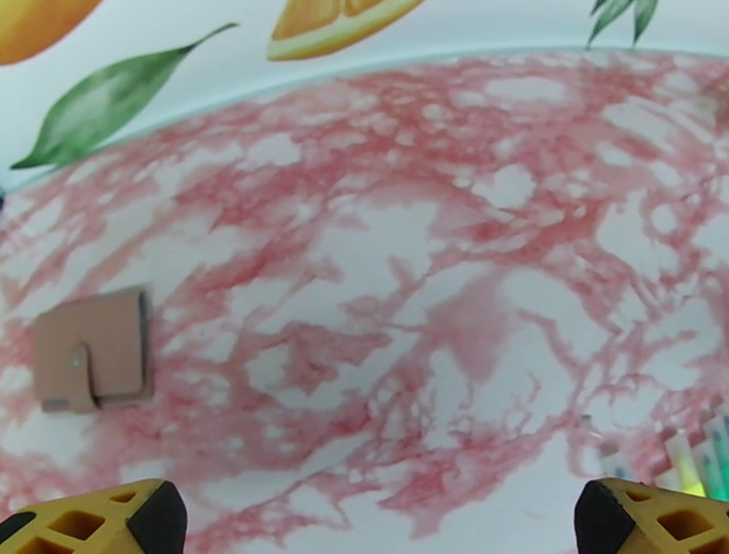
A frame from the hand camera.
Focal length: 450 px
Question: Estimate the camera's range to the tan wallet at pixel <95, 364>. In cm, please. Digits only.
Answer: 26.0

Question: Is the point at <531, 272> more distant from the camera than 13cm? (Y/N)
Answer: Y

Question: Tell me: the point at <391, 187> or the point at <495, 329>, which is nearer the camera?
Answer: point at <495, 329>

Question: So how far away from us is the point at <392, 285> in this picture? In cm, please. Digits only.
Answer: 29.1

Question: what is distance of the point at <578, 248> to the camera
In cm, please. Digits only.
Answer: 29.4

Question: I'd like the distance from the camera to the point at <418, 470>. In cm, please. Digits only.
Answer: 23.3

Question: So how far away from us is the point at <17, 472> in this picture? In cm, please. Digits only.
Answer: 23.5

